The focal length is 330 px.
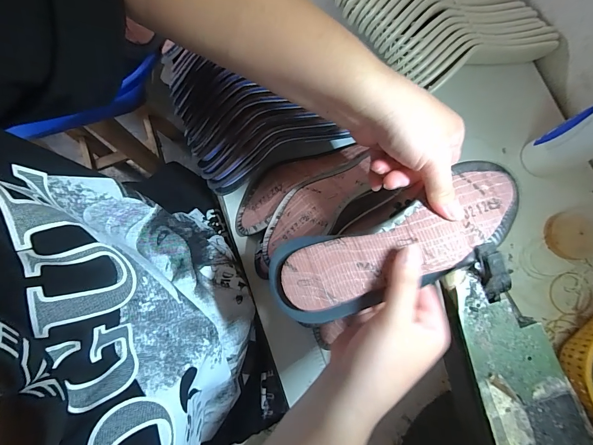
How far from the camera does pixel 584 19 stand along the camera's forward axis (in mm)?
412

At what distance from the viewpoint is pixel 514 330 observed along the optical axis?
26.0cm

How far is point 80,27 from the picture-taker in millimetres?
475

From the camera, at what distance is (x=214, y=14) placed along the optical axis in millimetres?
215

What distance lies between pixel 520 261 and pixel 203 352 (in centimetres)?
42.3

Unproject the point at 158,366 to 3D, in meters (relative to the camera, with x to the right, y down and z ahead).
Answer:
(-0.096, 0.100, 0.226)

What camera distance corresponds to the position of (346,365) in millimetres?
243

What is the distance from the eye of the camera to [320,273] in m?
0.271

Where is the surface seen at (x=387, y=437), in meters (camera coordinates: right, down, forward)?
(0.115, 0.272, 0.413)

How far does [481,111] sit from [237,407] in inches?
22.14

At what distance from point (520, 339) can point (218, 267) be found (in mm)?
283

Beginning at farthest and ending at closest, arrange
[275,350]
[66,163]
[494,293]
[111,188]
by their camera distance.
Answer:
[275,350] > [494,293] > [111,188] > [66,163]

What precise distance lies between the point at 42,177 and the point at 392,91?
0.748 feet

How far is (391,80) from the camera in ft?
0.728

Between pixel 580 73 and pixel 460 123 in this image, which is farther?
pixel 580 73

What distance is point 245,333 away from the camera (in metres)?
0.385

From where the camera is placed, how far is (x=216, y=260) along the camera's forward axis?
35.3 cm

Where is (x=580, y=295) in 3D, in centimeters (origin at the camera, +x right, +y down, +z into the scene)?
(37.6, 9.7, 43.3)

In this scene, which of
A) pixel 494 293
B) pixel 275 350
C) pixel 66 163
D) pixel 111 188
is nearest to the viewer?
pixel 66 163

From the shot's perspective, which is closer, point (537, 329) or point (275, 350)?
point (537, 329)

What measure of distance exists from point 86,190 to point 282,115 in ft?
0.925

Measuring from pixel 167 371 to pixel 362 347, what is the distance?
139 millimetres
